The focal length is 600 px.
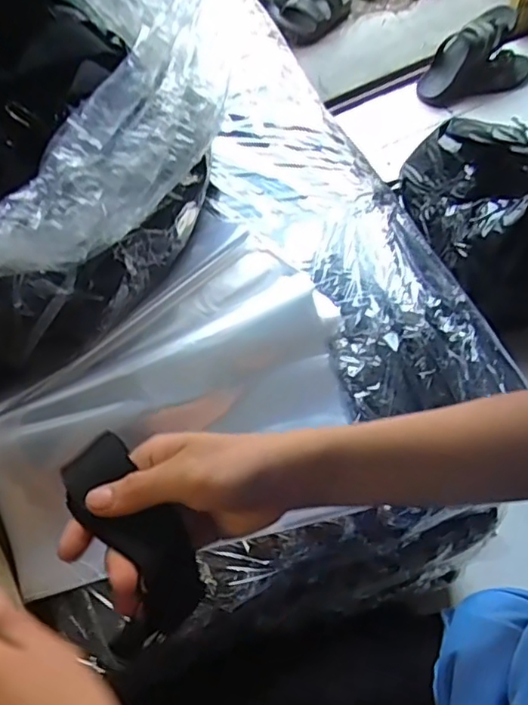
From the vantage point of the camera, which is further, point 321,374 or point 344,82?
point 344,82

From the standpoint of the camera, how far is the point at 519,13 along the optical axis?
66.43 inches

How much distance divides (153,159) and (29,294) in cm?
15.1

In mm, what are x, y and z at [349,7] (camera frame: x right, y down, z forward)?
(250, -973, 1924)

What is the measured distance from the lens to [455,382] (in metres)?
0.556

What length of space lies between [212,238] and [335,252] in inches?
5.06

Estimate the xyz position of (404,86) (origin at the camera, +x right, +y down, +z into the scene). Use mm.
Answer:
(365, -665, 1679)

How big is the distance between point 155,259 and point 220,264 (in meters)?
0.072

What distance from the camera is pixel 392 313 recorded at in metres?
0.597

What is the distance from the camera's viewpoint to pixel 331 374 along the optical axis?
1.804 feet

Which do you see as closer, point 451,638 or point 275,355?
point 451,638

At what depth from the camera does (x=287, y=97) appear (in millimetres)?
787

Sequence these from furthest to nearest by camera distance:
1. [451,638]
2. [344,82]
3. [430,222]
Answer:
1. [344,82]
2. [430,222]
3. [451,638]

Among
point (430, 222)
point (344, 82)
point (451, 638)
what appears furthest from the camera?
point (344, 82)

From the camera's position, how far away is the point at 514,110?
69.28 inches

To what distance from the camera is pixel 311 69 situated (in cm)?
167.9

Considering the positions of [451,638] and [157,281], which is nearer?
[451,638]

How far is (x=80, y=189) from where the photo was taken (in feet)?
1.652

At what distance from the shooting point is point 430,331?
0.584 meters

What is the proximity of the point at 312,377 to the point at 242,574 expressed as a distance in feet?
0.611

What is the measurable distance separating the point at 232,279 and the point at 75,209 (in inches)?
6.71

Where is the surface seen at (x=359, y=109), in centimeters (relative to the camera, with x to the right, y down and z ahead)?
(25.1, -61.4, 169.0)

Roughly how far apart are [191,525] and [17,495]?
10.72 inches
